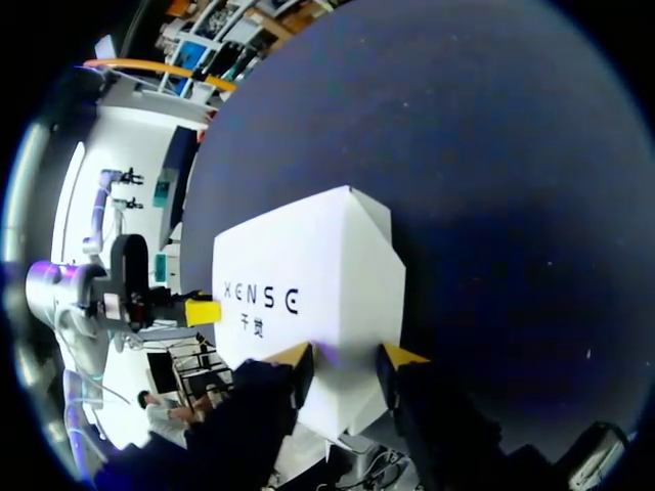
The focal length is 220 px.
Question: Pick the nearer of the spot at pixel (445, 295) and the spot at pixel (265, 255).
Answer: spot at pixel (445, 295)

Question: What's the depth of the spot at pixel (330, 147) in this frame (millimetres)? Leave out the unit.
Answer: 172

Question: Identify whichever of the spot at pixel (343, 419) and the spot at pixel (256, 184) lies farther from the camera.
Answer: spot at pixel (256, 184)

Question: At what distance from the camera does the spot at pixel (166, 262) appear (millimetres)? Leave out the unit.
Answer: 1986

Question: Give me the range from the camera to the spot at pixel (369, 308). Measure in millimetres. Leave out the unit.
Answer: 110

